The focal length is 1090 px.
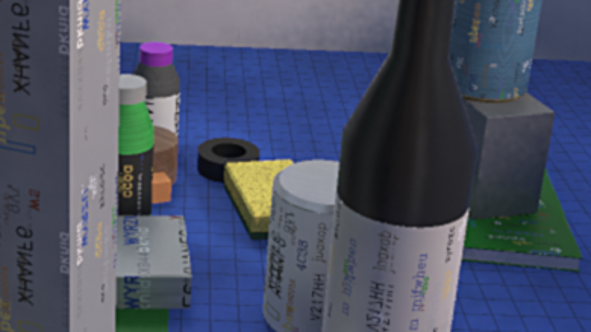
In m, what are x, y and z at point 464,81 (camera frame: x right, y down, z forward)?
(0.137, -0.069, 0.896)

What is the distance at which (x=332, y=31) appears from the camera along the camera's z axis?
50.74 inches

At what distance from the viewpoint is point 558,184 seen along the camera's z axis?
3.346 ft

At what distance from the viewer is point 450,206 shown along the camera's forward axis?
2.002 ft

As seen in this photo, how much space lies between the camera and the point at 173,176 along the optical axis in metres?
0.951

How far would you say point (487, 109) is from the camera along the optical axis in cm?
88.8

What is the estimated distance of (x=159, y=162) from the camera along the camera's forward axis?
93.0cm

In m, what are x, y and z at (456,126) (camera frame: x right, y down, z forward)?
(0.087, -0.022, 0.600)

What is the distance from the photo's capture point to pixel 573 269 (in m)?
0.881

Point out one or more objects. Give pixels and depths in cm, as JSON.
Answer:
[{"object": "can", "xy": [496, 25], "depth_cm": 86.9}]

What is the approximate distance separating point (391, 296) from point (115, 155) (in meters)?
0.179

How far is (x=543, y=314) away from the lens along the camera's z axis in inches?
32.32
